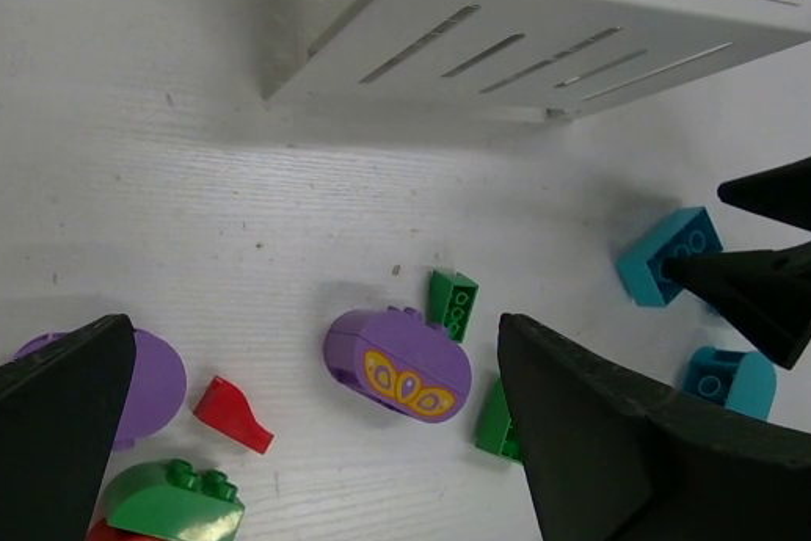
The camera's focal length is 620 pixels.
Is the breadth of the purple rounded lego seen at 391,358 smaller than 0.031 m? no
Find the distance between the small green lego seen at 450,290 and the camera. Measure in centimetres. approx. 30 cm
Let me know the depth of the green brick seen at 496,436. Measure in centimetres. approx. 30 cm
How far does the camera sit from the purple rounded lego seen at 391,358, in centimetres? approx. 26 cm
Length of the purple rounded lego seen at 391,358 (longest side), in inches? approx. 3 in
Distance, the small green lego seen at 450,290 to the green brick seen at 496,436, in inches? approx. 3 in
